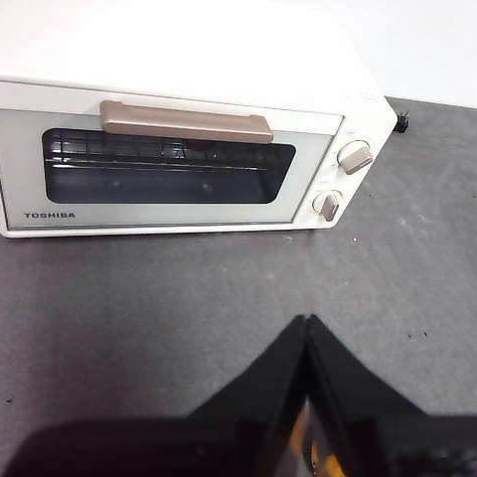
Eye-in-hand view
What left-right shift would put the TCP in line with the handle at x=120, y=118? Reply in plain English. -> For the handle: 13.6 cm to the left.
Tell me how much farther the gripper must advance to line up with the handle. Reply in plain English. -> Approximately 23.6 cm.
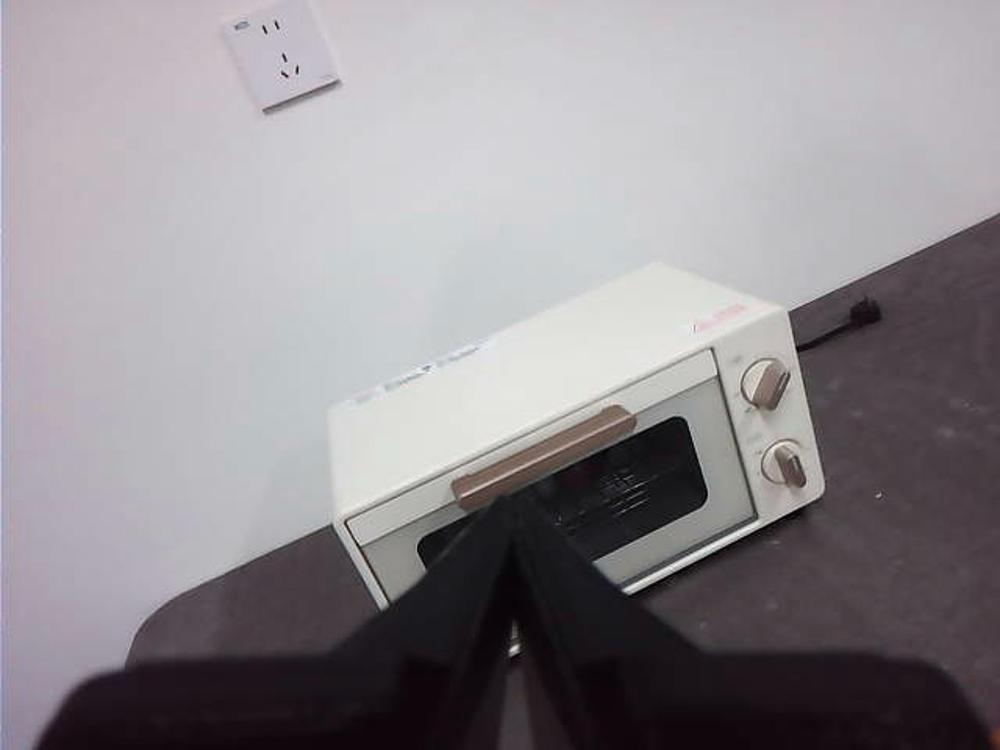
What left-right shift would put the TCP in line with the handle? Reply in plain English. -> For the handle: 1.0 cm to the right.
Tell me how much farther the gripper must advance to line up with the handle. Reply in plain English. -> Approximately 31.9 cm.
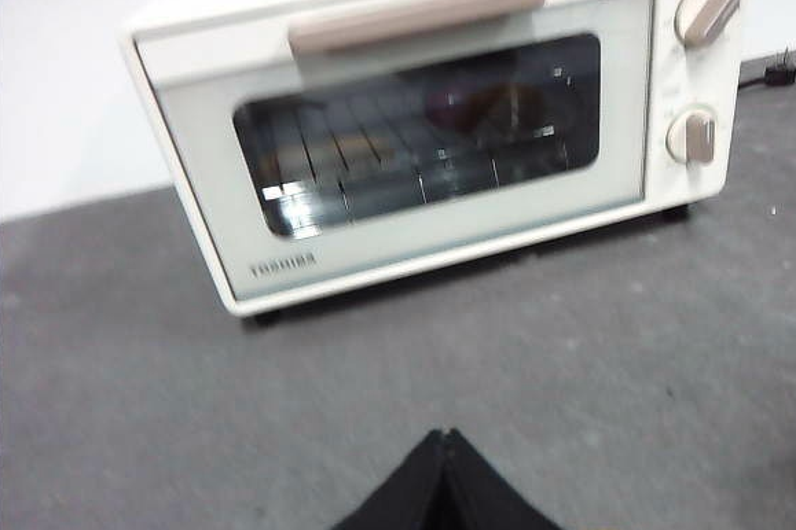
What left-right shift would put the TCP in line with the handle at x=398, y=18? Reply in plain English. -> For the handle at x=398, y=18: 2.4 cm to the left.
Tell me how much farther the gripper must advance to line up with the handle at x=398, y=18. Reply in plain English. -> Approximately 24.1 cm.
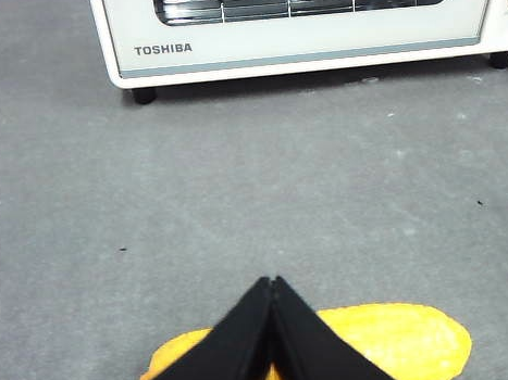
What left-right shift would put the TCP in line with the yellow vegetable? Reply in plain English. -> For the yellow vegetable: 5.7 cm to the right.
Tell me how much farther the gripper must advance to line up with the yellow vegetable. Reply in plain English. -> Approximately 5.6 cm.
